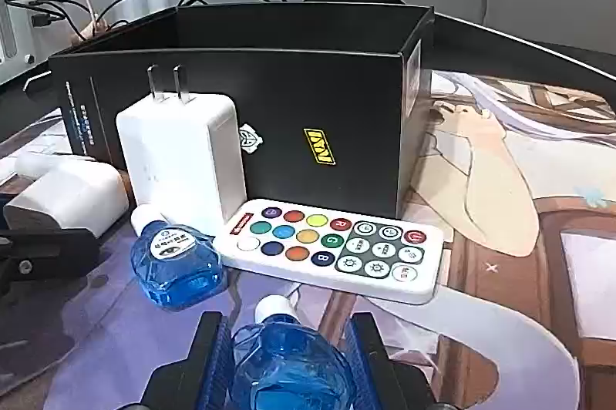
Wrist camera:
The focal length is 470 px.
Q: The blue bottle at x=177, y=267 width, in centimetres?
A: 2.9 centimeters.
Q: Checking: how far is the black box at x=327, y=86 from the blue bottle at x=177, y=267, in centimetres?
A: 8.3 centimeters.
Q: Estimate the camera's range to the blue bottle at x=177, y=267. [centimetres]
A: 15.7 centimeters.
